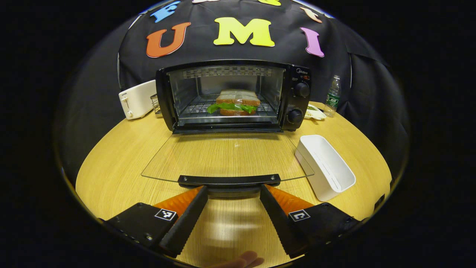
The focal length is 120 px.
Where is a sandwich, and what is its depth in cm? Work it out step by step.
Location: (238, 101)
Edge pixels: (216, 102), (260, 102)
Span in pixels = 260 − 216 = 44 px
Actual span ≈ 9.6 cm
Distance from the camera = focal length × actual span / span in pixels = 120 × 9.6 / 44 = 26.2 cm
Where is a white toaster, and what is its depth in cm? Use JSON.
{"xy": [141, 101], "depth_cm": 34.9}
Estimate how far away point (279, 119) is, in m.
0.256
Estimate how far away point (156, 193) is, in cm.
14.3
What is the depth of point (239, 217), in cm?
12.4
